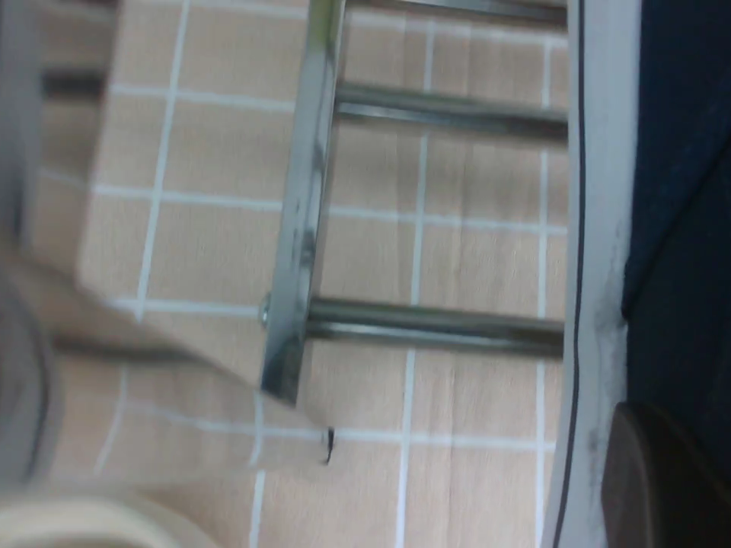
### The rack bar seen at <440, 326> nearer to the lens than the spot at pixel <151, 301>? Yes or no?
yes

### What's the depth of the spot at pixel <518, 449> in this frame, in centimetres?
24 cm

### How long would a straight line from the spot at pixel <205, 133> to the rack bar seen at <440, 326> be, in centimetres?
14 cm

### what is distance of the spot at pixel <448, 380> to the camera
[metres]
0.25 m

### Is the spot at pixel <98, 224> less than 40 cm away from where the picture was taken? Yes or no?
yes

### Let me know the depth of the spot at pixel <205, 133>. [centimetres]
27 cm

